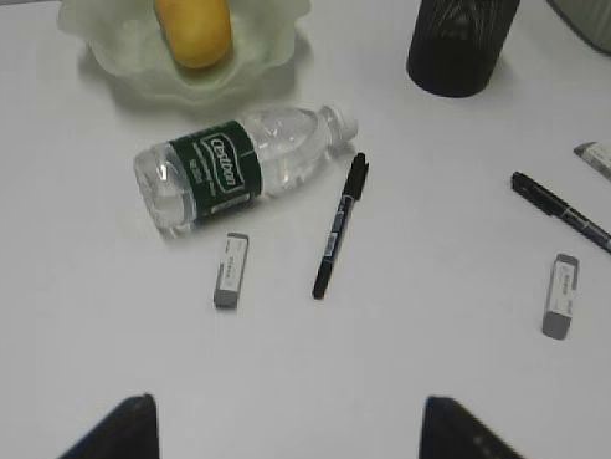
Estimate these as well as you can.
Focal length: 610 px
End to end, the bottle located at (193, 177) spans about 17.4 centimeters.
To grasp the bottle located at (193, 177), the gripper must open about 5.4 centimeters.
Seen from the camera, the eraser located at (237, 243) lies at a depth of 43.9 centimeters.
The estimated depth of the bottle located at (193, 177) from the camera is 42.0 centimeters.
